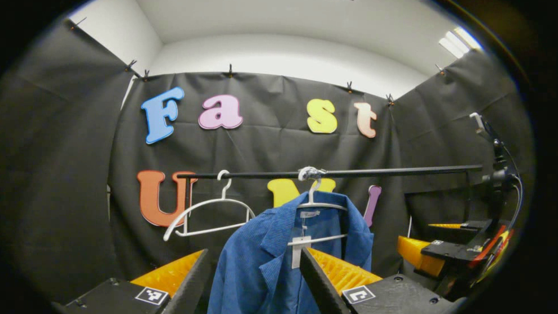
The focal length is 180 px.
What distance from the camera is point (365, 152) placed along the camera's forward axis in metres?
0.934

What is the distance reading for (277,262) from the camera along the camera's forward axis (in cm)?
28.1

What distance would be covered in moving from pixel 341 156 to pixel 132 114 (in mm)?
1152

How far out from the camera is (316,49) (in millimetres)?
1738

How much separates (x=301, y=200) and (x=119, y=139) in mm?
937

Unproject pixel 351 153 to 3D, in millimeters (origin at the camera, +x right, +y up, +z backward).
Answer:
(382, 28, -900)

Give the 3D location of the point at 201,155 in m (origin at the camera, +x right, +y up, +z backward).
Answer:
(-0.352, 0.015, -0.767)

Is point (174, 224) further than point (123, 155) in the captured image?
No

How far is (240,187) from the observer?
0.761m

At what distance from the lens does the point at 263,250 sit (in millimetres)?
296

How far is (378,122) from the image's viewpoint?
3.272ft

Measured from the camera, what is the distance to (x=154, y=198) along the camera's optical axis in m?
0.654

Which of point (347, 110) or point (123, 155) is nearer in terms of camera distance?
point (123, 155)

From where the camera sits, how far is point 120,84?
65.6 cm

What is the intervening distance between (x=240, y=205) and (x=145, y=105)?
31.14 inches

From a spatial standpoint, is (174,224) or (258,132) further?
(258,132)

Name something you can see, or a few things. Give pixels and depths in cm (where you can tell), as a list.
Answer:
- empty white hanger (208, 214)
- blue jacket (258, 282): 27.1 cm
- black rail (349, 173): 36.4 cm

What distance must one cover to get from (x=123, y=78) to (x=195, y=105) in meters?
0.569
